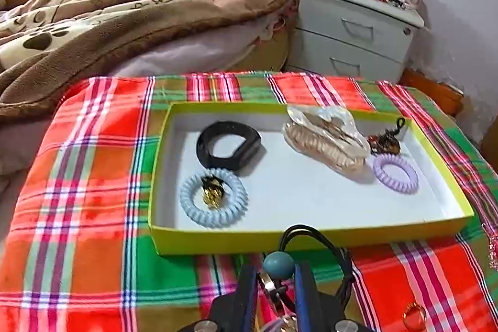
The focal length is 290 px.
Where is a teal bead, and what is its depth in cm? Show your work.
Location: (279, 264)
Edge pixels: (269, 275), (290, 255)
Span in pixels = sqrt((290 - 269)^2 + (275 - 255)^2) = 29 px
Actual span: about 1.2 cm
Depth = focal length * actual span / span in pixels = 290 * 1.2 / 29 = 12.0 cm
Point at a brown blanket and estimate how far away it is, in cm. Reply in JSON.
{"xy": [104, 14], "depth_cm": 61.5}
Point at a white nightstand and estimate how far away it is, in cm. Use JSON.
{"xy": [348, 33], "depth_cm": 81.4}
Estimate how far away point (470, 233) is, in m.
0.263
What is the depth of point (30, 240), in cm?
17.7
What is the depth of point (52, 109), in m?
0.331
